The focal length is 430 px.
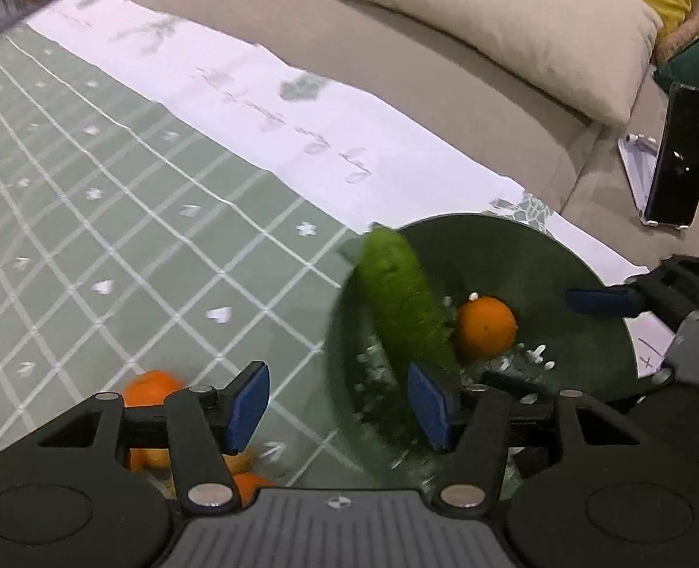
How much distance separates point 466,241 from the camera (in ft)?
0.935

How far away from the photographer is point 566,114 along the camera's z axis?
1.547ft

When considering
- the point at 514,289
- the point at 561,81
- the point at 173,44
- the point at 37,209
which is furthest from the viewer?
the point at 173,44

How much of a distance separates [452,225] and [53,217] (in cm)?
35.7

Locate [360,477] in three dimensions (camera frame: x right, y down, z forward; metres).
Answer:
(0.008, 0.126, 0.260)

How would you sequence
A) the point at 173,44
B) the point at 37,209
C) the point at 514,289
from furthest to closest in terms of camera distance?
1. the point at 173,44
2. the point at 37,209
3. the point at 514,289

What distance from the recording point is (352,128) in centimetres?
41.2

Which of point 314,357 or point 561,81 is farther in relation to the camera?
point 561,81

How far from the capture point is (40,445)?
0.066 m

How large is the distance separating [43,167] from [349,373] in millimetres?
390

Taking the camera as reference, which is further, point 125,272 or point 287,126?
point 287,126

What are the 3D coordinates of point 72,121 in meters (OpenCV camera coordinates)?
(-0.326, -0.189, 0.402)

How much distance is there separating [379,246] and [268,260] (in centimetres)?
13.2

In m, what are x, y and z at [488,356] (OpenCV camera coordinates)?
(0.099, 0.052, 0.292)

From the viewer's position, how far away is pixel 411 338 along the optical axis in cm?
23.2

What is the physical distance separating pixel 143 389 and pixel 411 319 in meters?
0.170

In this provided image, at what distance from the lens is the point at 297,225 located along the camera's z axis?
13.86 inches

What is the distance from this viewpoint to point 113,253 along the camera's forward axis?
32.5cm

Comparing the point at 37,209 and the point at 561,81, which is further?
the point at 561,81

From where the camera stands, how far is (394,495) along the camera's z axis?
63 mm

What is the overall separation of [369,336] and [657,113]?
1.877 ft

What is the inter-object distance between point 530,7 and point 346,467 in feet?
1.799

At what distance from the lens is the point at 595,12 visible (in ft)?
1.441
